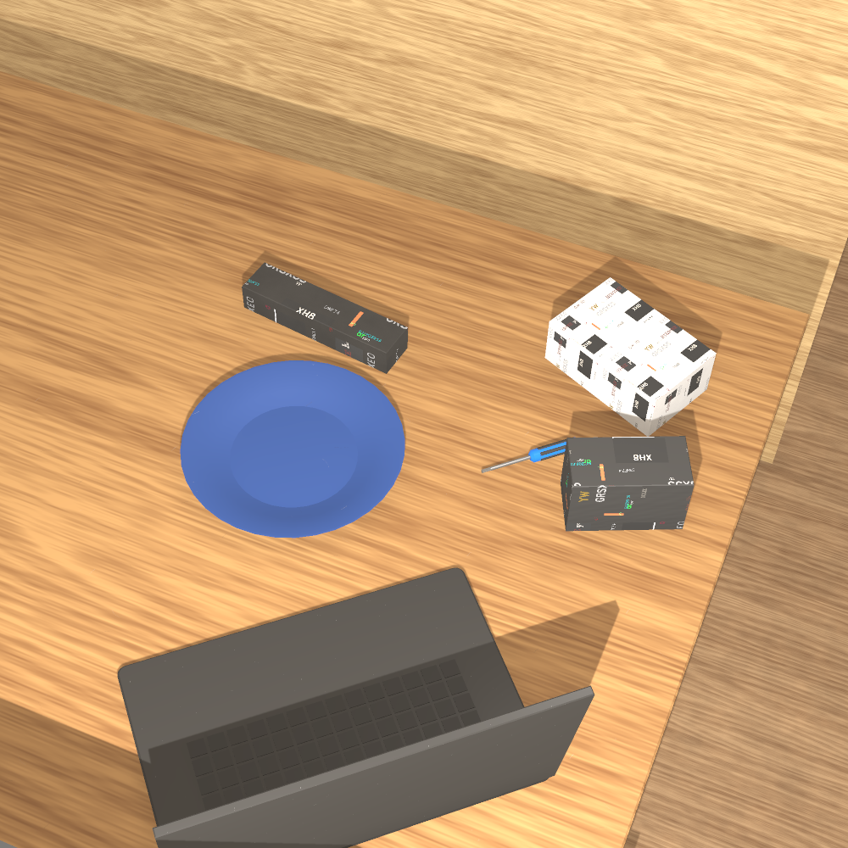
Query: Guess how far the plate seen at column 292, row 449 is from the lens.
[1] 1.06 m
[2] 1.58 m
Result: 2
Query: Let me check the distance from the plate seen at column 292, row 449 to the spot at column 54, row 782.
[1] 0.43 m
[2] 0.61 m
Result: 1
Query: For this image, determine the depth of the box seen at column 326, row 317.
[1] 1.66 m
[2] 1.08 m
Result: 1
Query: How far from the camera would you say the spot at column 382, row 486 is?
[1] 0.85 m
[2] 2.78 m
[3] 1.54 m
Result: 3
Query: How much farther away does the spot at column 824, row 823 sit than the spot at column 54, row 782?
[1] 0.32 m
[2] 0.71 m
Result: 2
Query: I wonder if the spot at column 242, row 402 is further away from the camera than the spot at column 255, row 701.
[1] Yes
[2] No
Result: 1
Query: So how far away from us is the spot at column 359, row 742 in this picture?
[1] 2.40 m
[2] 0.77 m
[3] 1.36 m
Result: 3
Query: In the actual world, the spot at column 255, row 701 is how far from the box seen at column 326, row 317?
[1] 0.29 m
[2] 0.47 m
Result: 2
